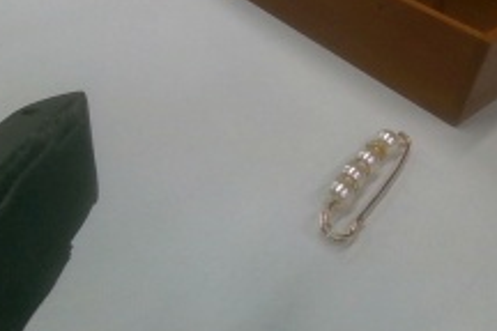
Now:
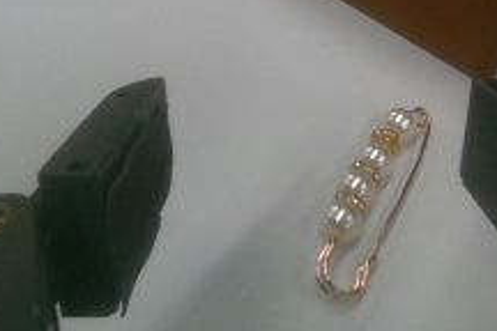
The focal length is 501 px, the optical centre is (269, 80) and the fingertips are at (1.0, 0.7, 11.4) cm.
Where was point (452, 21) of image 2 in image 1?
[429, 77]
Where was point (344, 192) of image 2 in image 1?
[342, 175]
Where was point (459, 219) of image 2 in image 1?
[431, 209]
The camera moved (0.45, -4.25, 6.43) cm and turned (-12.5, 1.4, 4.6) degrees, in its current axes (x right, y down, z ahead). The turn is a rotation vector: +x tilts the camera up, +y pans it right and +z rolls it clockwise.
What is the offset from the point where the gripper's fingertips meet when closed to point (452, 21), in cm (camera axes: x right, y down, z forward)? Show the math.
Same point in image 1: (429, 77)
Lens distortion: small
With the camera's turn undone = (429, 77) rotated by (12.5, -1.4, -4.6) degrees = (415, -46)
Disparity in y = -46 - 21 = -67 px
Pixels from centre = -46 - 80 = -126 px
Depth = (focal length × move down - pixels from centre × move ahead) / disparity = (501 × (-4.25) - (-126) × 6.43) / (-67) = (-2129.25 - (-810.18)) / (-67) = -1319.07 / (-67) = 19.7 cm
Right of the camera = (x - centre x) × depth / focal length = (452 - 269) × 19.7 / 501 = 7.2 cm
Down from the camera = (y - centre y) × depth / focal length = (21 - 80) × 19.7 / 501 = -2.3 cm
From the fingertips = (right, down, depth) - fingertips = (7.2, -2.3, 19.7) - (1.0, 0.7, 11.4) = (6.2, -3.0, 8.3) cm
Is that point where the fingertips would close? no
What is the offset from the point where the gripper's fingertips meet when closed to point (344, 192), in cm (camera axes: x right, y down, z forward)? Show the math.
Same point in image 1: (342, 175)
Lens distortion: small
With the camera's turn undone = (342, 175) rotated by (12.5, -1.4, -4.6) degrees = (331, 59)
Disparity in y = 59 - 192 = -133 px
Pixels from centre = 59 - 80 = -21 px
Depth = (focal length × move down - pixels from centre × move ahead) / disparity = (501 × (-4.25) - (-21) × 6.43) / (-133) = (-2129.25 - (-135.03)) / (-133) = -1994.22 / (-133) = 15.0 cm
Right of the camera = (x - centre x) × depth / focal length = (344 - 269) × 15.0 / 501 = 2.2 cm
Down from the camera = (y - centre y) × depth / focal length = (192 - 80) × 15.0 / 501 = 3.4 cm
From the fingertips = (right, down, depth) - fingertips = (2.2, 3.4, 15.0) - (1.0, 0.7, 11.4) = (1.2, 2.7, 3.6) cm
Is that point where the fingertips would close? no
